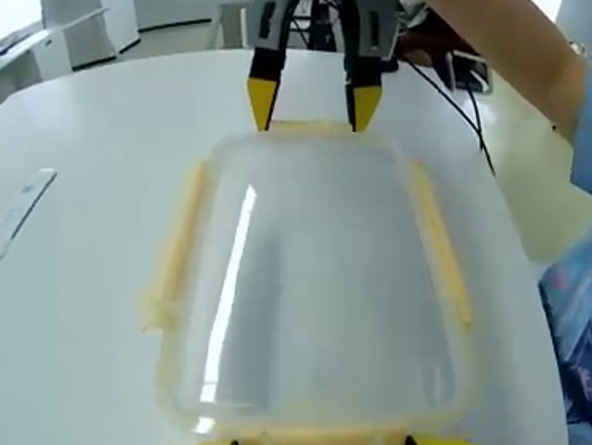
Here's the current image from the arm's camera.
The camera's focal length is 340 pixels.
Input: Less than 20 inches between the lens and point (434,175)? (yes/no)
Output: Yes.
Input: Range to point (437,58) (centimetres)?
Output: 140.5 centimetres.
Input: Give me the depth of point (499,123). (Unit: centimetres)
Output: 211.8 centimetres.
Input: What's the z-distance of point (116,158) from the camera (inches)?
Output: 15.1 inches.
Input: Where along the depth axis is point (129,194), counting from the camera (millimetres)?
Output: 331 millimetres.
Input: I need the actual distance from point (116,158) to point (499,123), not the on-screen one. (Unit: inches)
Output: 100.2 inches.
